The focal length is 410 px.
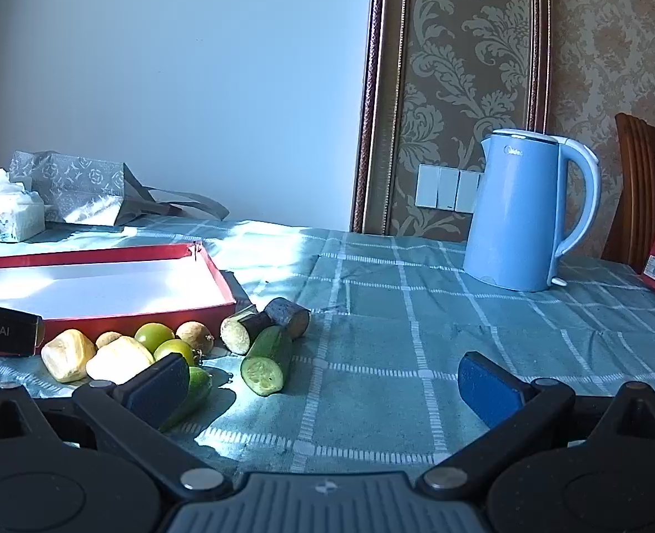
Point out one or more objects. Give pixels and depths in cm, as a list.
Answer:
- cucumber [268, 359]: 29.2 cm

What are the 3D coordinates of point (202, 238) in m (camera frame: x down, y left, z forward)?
(-0.047, 0.211, 0.680)

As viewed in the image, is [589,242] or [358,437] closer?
[358,437]

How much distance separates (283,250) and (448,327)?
307 mm

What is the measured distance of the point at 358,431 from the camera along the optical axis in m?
0.268

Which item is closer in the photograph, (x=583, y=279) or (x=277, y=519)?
(x=277, y=519)

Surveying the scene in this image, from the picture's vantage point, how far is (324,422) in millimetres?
274

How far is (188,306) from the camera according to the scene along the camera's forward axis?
416mm

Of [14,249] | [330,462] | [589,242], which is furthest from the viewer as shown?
[589,242]

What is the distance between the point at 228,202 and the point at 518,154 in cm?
66.2

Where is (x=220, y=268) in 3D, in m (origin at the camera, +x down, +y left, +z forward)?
(0.003, 0.144, 0.548)

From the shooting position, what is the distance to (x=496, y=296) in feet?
1.765

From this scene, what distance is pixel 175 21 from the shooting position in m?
0.845

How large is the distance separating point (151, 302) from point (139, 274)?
88 mm

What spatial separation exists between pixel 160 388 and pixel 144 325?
0.237 metres

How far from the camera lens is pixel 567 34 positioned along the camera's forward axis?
77.0 centimetres

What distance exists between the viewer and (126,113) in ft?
3.012

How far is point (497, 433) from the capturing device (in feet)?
0.227
